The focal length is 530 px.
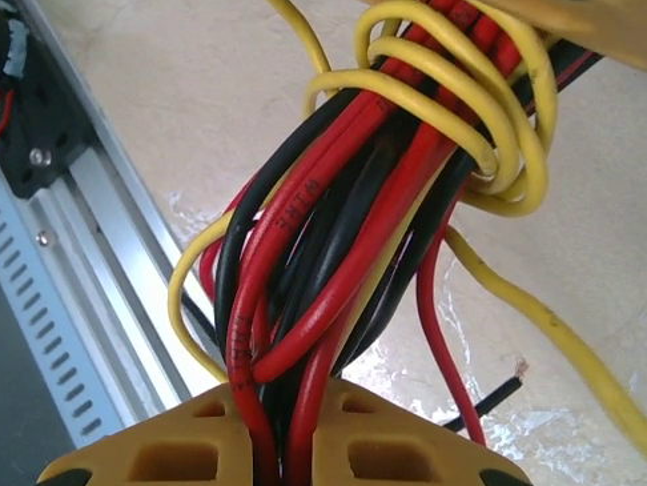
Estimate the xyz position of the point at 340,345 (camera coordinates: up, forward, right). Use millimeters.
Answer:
(-13, 70, 2)

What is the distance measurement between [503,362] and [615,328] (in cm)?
4.5

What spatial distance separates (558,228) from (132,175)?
223mm

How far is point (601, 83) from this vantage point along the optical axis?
0.218 metres

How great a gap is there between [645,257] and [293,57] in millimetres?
179

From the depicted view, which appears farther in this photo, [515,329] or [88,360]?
[88,360]

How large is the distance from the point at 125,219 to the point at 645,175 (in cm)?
25.7

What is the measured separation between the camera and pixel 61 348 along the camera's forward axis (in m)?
0.314

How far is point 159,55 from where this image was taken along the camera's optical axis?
291 mm

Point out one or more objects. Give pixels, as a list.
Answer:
- yellow strand (498, 103)

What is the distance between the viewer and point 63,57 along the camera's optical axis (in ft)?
1.039

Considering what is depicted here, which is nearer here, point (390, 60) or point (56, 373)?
point (390, 60)

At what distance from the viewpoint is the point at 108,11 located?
30.4 centimetres

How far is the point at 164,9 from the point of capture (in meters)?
0.290

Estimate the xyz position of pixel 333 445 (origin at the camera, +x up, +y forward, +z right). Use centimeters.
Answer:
(-2.7, 7.2, 0.1)

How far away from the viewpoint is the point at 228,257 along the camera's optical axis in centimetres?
7.4

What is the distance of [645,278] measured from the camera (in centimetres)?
21.4
